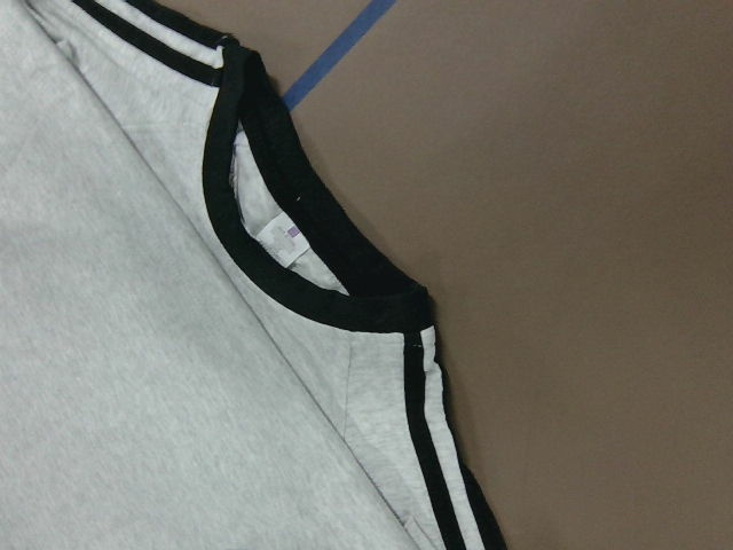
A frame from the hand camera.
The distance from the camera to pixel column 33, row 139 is 353 mm.
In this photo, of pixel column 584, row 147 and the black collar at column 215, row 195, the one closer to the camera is pixel column 584, row 147.
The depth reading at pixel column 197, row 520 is 334 mm.
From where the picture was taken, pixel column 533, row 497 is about 273 mm away.
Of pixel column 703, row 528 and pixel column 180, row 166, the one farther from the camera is pixel column 180, row 166.
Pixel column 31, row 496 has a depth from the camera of 376 mm.
